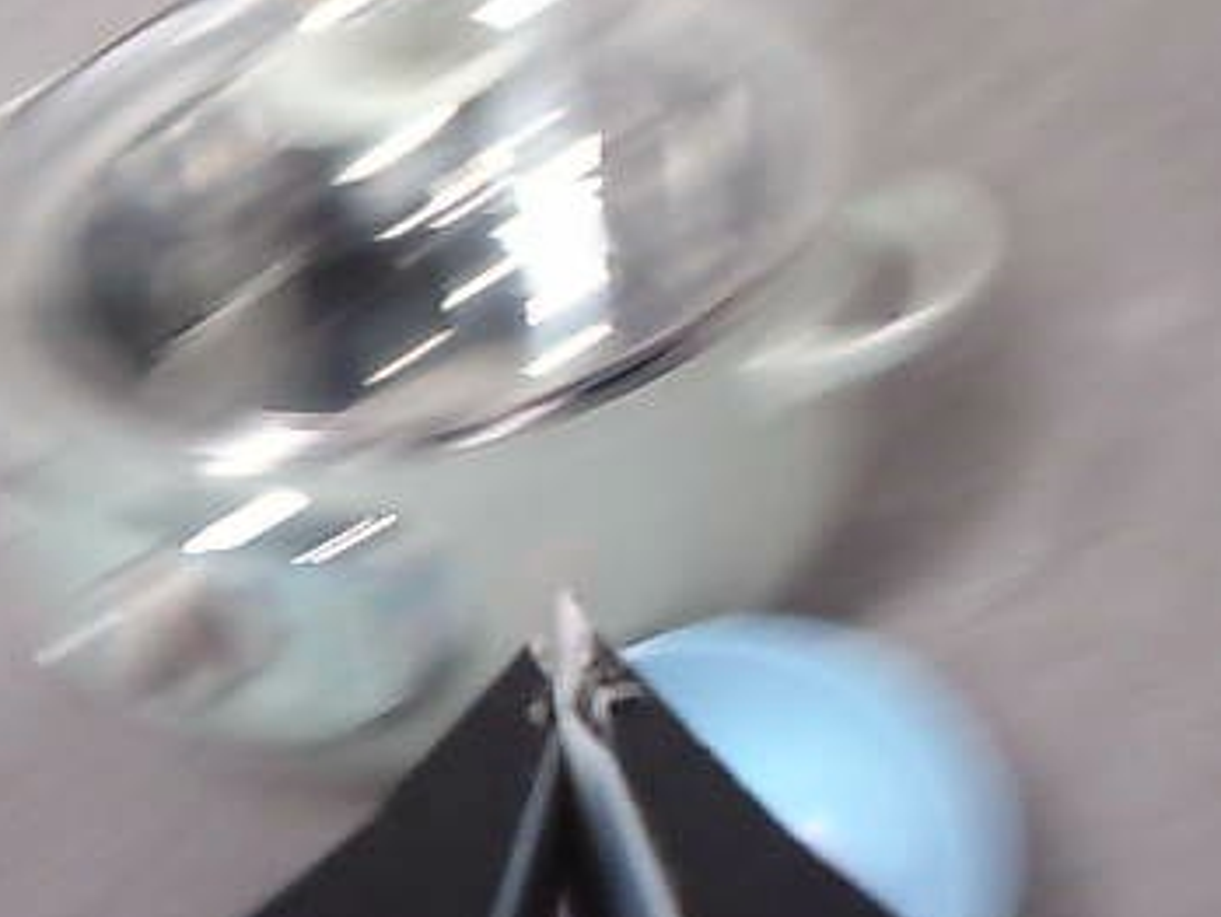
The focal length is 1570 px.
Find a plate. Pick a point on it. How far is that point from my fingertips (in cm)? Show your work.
Where the fingertips would meet: at (569, 680), depth ≈ 13.4 cm
Plate: at (841, 782), depth ≈ 39.8 cm
Ahead = object depth - fingertip depth = 39.8 - 13.4 = 26.4 cm
Right of the fingertips ≈ 6.8 cm
Down from the fingertips ≈ 7.7 cm
Straight-line distance = sqrt(ahead^2 + right^2 + down^2) = sqrt(26.4^2 + 6.8^2 + 7.7^2) = 28.3 cm
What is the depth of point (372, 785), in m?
0.44
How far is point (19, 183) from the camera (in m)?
0.46
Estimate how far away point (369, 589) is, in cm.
36.7
